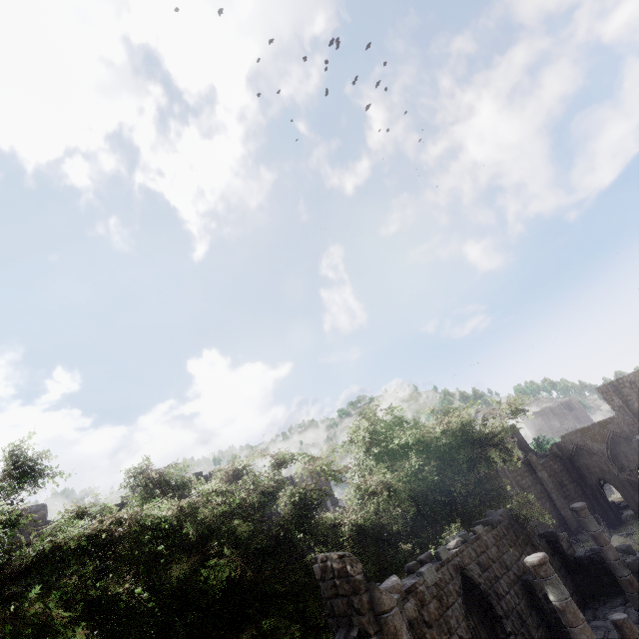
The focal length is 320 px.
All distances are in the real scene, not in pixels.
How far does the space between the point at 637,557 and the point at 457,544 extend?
1014 cm

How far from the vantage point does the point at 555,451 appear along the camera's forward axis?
40094mm

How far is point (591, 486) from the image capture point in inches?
1483

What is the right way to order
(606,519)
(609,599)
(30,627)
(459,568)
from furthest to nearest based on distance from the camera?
1. (606,519)
2. (609,599)
3. (459,568)
4. (30,627)

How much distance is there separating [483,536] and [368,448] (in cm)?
613

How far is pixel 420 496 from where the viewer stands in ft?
50.6

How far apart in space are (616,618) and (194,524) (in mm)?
13331

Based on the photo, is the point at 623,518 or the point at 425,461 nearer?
the point at 425,461

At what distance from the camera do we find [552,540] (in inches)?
619

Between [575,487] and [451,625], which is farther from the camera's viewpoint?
[575,487]

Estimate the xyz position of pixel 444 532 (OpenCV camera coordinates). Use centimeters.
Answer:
(596, 1014, 1520)

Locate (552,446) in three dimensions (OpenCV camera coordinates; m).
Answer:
(29.44, 16.07, 40.34)

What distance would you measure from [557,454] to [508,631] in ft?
127

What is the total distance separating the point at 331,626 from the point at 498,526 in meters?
9.33

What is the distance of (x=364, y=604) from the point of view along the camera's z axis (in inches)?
279

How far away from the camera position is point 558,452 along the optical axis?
39750 millimetres

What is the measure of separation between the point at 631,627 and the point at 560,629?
7.55ft

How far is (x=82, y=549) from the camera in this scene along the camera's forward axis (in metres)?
8.12

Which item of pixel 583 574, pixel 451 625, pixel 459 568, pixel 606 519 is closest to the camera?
pixel 451 625

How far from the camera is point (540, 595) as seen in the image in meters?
11.7

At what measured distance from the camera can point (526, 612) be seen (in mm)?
11125

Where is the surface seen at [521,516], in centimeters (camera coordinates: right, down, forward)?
(906, 883, 1431)

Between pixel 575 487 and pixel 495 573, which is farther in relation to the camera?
pixel 575 487
